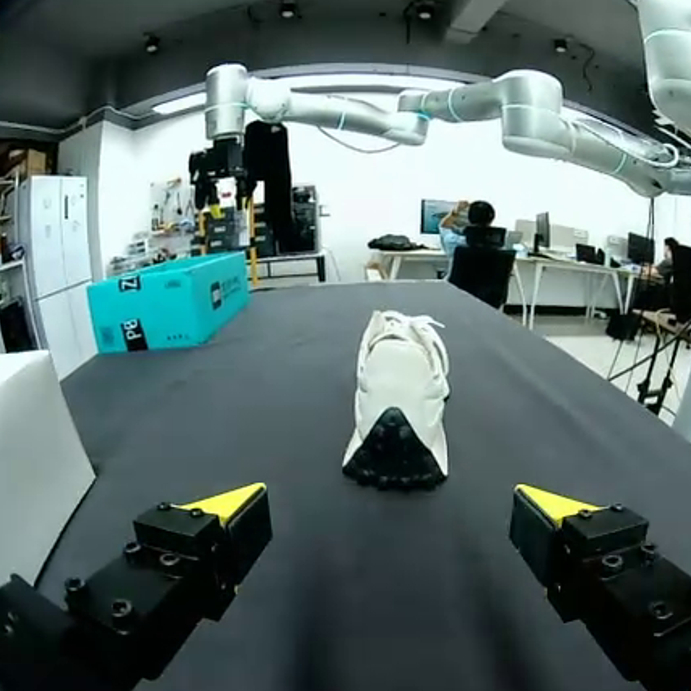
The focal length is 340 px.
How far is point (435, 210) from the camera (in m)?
3.202
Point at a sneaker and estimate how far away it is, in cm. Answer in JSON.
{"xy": [397, 446], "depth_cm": 25.2}
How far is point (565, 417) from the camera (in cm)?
37.2
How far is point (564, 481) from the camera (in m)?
0.270
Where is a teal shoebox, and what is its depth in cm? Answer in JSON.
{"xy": [171, 304], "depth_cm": 54.9}
